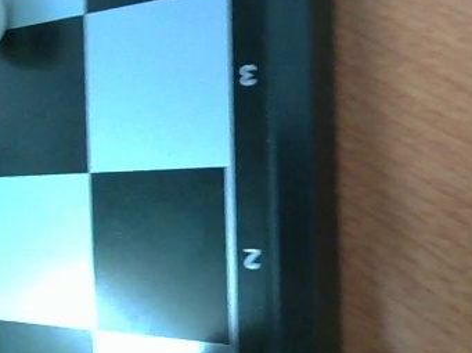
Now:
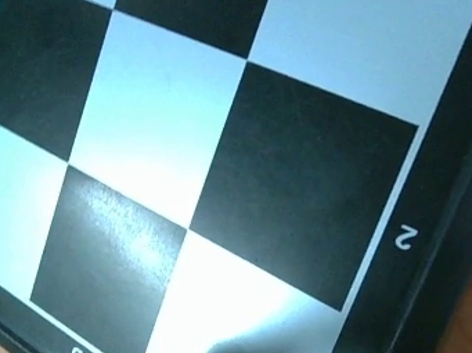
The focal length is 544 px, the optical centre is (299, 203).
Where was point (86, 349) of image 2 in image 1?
out of view
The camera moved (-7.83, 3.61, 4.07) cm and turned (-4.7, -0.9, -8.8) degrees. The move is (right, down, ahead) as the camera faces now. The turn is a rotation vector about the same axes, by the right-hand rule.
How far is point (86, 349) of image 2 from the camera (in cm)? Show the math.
Same point in image 1: out of view, so can't triangulate
Depth by eye ≈ 12.1 cm
